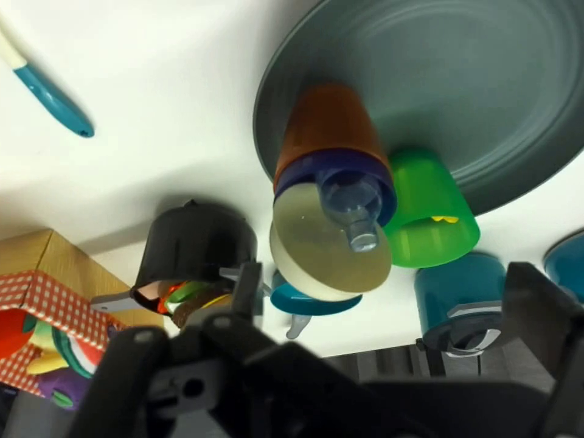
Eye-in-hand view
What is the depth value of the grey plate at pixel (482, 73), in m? 0.316
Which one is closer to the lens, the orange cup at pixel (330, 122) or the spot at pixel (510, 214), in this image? orange cup at pixel (330, 122)
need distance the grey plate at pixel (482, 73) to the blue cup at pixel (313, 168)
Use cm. 15.6
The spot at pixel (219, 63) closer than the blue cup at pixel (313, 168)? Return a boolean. False
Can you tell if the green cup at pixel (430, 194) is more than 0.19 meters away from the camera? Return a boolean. True
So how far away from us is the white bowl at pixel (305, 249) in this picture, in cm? 25.0
